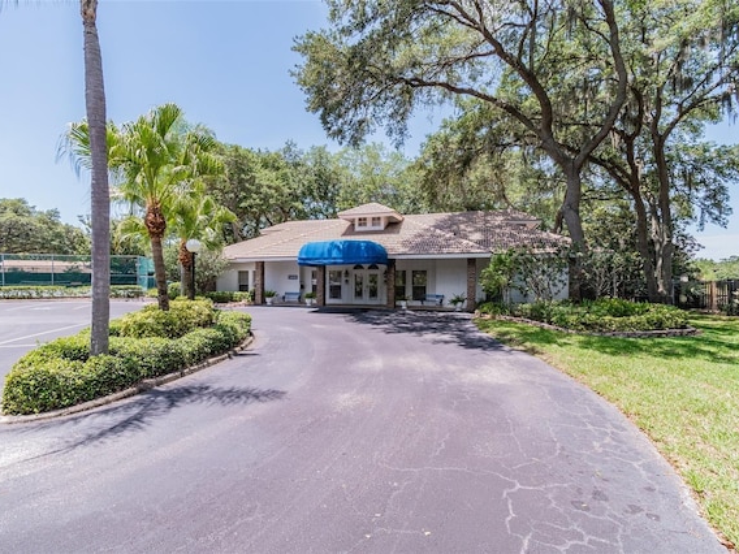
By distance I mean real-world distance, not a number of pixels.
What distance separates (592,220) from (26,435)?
33975mm

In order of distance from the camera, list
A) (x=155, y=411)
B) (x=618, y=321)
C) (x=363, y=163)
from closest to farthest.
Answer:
(x=155, y=411)
(x=618, y=321)
(x=363, y=163)

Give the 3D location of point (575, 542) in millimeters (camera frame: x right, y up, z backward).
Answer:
(1605, -2073, -3160)

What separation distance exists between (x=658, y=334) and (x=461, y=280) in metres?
10.2

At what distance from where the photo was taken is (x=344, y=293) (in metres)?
24.6

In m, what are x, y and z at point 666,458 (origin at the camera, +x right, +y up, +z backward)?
(3.39, -2.07, -4.65)

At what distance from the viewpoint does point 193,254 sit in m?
14.4

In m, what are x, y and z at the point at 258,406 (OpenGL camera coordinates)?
(-1.75, -2.03, -6.29)

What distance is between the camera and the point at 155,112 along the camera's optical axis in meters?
10.1

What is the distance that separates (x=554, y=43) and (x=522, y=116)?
145 inches

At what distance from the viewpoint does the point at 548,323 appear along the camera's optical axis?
14791 mm

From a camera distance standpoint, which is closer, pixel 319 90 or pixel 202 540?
pixel 202 540

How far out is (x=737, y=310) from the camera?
20.1 metres

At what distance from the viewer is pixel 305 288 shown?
84.4 ft

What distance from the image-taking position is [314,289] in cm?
2549

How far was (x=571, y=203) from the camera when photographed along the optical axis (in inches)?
692

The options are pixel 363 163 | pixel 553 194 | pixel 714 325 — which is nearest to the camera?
pixel 714 325

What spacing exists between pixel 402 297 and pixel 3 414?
19151mm

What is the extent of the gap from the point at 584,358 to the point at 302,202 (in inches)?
1281

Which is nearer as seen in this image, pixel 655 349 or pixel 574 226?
pixel 655 349

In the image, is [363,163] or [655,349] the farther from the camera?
[363,163]

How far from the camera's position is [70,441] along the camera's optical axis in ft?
16.5

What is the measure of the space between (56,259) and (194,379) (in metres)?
29.8
